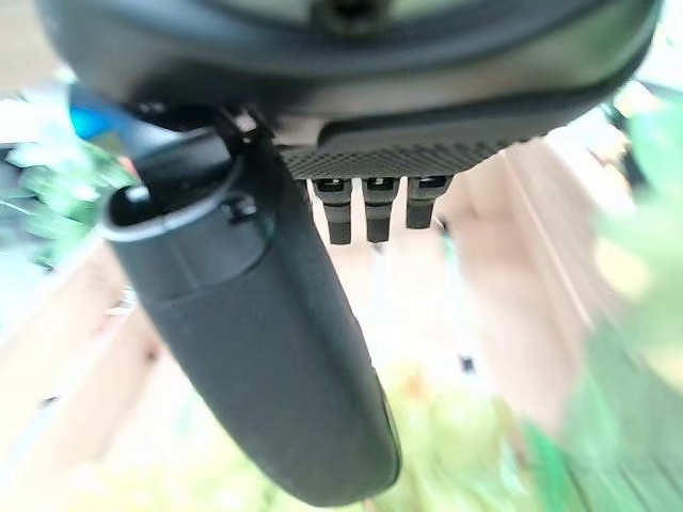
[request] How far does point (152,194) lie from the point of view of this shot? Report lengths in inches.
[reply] ~2 in
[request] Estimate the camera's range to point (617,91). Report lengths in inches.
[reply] ~2 in
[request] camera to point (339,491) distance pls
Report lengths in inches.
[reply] ~3 in
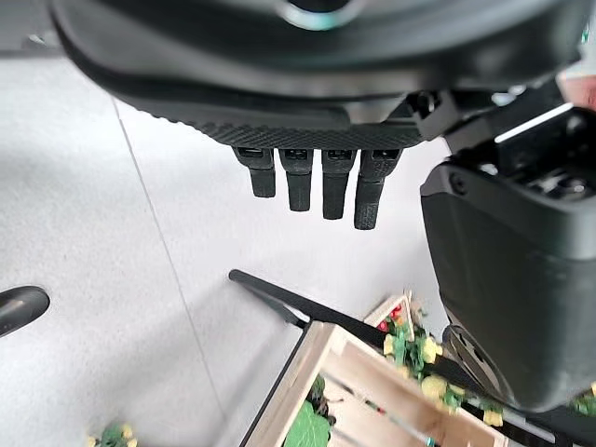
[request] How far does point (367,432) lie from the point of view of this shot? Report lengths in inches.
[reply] ~19 in
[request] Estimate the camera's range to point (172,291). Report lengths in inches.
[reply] ~26 in
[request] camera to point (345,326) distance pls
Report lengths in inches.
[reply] ~18 in
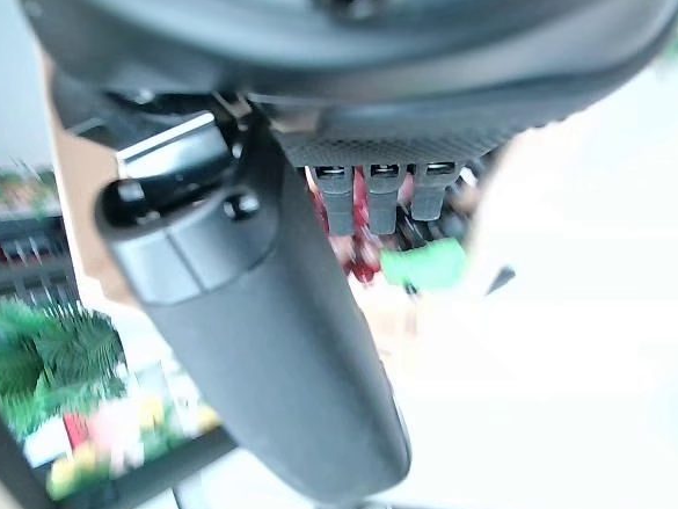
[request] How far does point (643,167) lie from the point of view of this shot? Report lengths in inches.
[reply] ~19 in
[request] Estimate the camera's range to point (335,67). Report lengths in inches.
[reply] ~2 in
